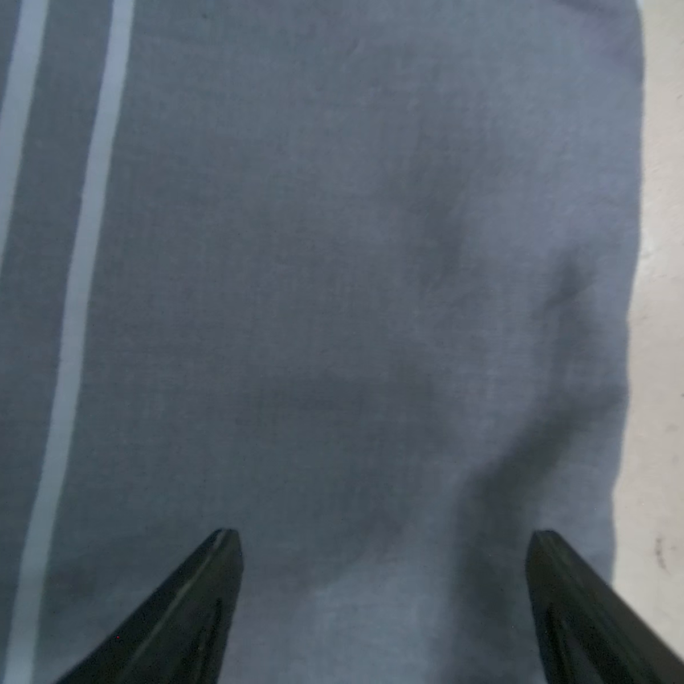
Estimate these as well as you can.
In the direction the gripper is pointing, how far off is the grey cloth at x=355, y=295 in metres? 0.049
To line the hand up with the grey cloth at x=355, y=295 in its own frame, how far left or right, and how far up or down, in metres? left 0.012, then up 0.044
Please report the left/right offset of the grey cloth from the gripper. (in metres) left 0.012
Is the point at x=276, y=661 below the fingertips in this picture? yes
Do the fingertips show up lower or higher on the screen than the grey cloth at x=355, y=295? lower
